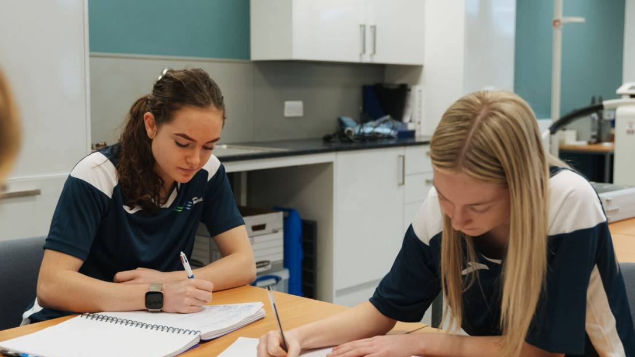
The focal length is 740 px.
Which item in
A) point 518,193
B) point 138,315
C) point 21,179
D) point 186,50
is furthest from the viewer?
point 186,50

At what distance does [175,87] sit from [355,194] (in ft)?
7.33

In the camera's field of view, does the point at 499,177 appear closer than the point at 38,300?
Yes

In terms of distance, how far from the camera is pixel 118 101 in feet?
11.4

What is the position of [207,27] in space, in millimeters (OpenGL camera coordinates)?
(-579, 791, -3902)

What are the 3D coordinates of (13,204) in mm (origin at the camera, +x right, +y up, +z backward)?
(-1066, -92, -2556)

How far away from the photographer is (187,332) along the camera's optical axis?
143cm

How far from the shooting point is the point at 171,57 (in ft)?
12.2

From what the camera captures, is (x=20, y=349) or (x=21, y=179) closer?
(x=20, y=349)

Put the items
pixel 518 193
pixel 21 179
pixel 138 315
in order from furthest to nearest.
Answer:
pixel 21 179, pixel 138 315, pixel 518 193

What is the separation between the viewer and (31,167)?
2607 mm

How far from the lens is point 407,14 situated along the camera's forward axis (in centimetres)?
465

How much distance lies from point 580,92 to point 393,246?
3.37 meters

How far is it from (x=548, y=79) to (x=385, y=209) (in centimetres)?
285

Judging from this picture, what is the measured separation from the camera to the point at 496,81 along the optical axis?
5.06 meters

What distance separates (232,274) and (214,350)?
48 cm

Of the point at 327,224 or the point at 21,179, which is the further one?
the point at 327,224

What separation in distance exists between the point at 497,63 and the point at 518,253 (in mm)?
4009

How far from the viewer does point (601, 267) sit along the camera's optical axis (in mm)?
1320

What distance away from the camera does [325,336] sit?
1383 millimetres

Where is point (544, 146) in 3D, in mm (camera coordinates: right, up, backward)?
(405, 56, -1356)

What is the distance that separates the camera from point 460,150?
127 centimetres

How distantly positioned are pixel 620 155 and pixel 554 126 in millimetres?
524
